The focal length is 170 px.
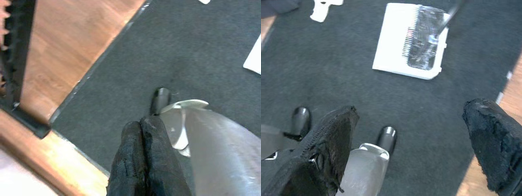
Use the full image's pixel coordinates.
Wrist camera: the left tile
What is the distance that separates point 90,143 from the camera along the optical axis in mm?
691

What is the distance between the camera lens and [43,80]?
2.223 ft

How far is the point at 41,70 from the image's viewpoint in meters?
0.68

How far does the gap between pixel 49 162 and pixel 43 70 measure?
391 mm

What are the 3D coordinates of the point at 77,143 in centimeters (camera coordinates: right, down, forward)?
(-24.0, 19.4, 69.3)

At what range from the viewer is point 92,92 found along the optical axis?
0.68 metres

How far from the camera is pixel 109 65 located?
677 millimetres

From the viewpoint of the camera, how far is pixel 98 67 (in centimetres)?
67.8

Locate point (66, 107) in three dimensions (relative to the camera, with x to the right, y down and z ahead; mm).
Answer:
(-283, 44, 685)

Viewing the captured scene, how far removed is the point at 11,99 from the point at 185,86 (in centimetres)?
65.3

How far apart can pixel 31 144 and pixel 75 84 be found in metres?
0.33

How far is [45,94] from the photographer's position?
2.226 feet

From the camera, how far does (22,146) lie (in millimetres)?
696

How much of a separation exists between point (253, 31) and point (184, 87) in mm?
338

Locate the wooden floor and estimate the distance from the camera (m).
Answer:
(74, 45), 0.678 m
